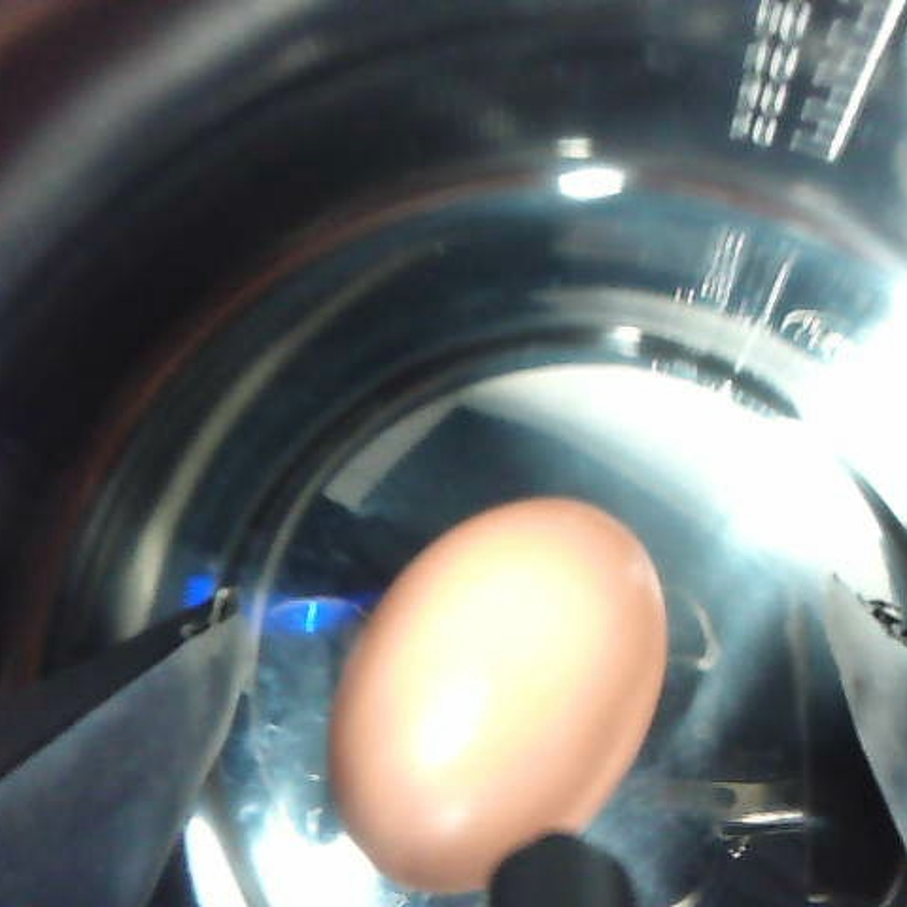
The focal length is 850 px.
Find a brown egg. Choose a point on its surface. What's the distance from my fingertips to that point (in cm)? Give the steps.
Where the fingertips would meet: at (545, 615), depth: about 13.4 cm
Brown egg: at (496, 703), depth: about 10.4 cm
Forward = object depth - fingertip depth = 10.4 - 13.4 = -3.0 cm
Right of the fingertips: about -0.6 cm
Down from the fingertips: about 0.5 cm
Straight-line distance = sqrt(forward^2 + right^2 + down^2) = sqrt((-3.0)^2 + (-0.6)^2 + 0.5^2) = 3.1 cm
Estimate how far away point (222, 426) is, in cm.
15.0
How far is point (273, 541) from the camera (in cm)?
16.3
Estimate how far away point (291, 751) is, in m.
0.152
